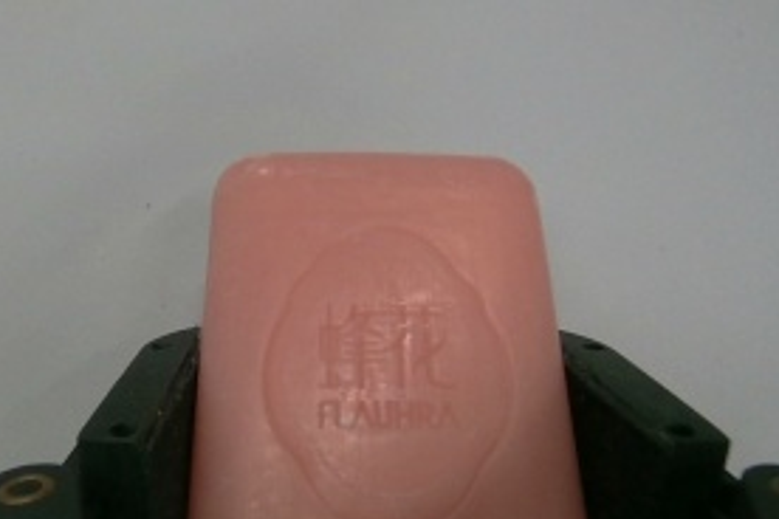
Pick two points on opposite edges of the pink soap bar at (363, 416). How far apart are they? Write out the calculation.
True span: about 4.9 cm
Edge pixels: (198, 416), (568, 416)
Apparent span = 568 - 198 = 370 px
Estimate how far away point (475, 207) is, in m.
0.087
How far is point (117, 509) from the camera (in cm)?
6.9
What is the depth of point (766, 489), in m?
0.064
